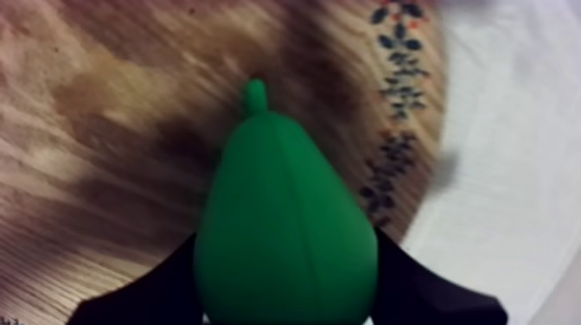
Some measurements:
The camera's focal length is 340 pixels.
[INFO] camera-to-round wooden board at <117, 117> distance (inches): 4.4
